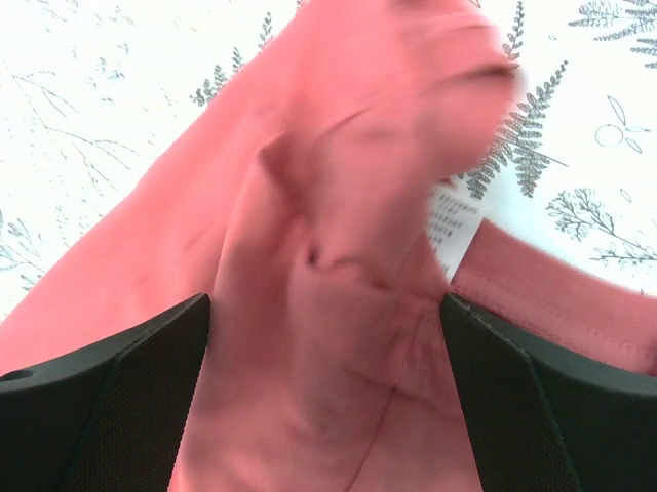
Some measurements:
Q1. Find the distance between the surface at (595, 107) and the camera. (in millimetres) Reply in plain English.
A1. Looking through the camera, the surface at (595, 107) is about 140 mm away.

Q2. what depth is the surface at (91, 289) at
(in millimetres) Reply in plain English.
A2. The surface at (91, 289) lies at roughly 190 mm from the camera.

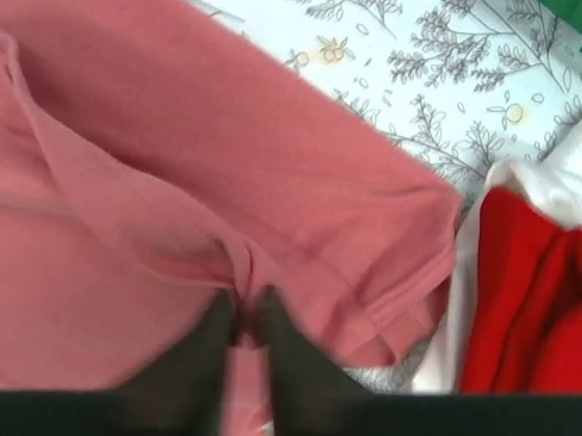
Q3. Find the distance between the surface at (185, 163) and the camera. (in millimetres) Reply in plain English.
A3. Looking through the camera, the surface at (185, 163) is about 243 mm away.

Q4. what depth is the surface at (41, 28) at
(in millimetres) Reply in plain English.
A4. The surface at (41, 28) lies at roughly 220 mm from the camera.

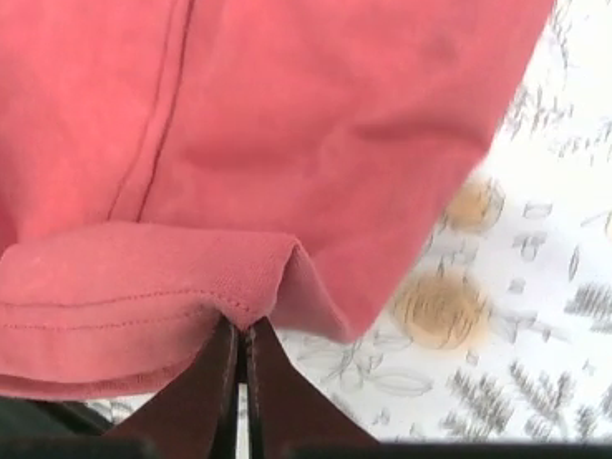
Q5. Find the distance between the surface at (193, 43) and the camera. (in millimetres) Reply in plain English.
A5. Looking through the camera, the surface at (193, 43) is about 236 mm away.

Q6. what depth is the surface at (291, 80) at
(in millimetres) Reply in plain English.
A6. The surface at (291, 80) lies at roughly 229 mm from the camera.

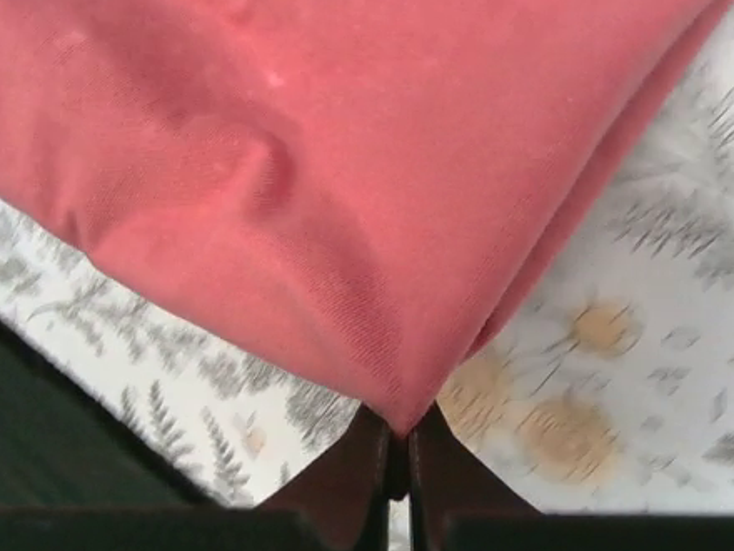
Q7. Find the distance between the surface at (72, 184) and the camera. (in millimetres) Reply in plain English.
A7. Looking through the camera, the surface at (72, 184) is about 165 mm away.

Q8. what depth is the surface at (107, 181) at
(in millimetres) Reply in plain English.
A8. The surface at (107, 181) lies at roughly 164 mm from the camera.

